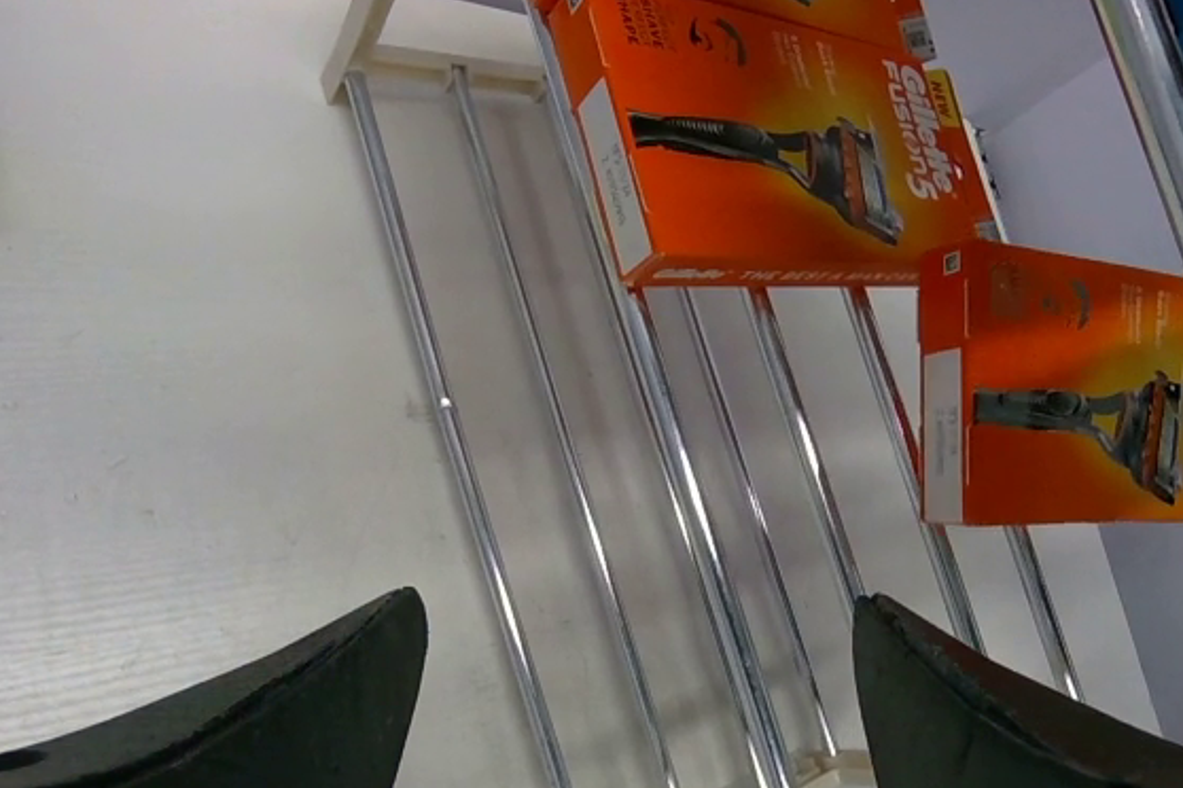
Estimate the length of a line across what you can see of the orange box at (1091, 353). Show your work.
True size ≈ 9.9 cm
Opposite edges: (1090, 262), (1094, 522)
Apparent size = √((1094 - 1090)² + (522 - 262)²) = 260 px
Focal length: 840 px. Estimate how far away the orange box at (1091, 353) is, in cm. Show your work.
Distance = focal length · true size / apparent size = 840 · 9.9 / 260 = 32.0 cm
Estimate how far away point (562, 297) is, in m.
0.493
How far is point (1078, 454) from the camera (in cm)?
31.0
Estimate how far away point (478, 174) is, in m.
0.480
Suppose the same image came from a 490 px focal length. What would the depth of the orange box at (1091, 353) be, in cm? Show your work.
Distance = focal length · true size / apparent size = 490 · 9.9 / 260 = 18.7 cm
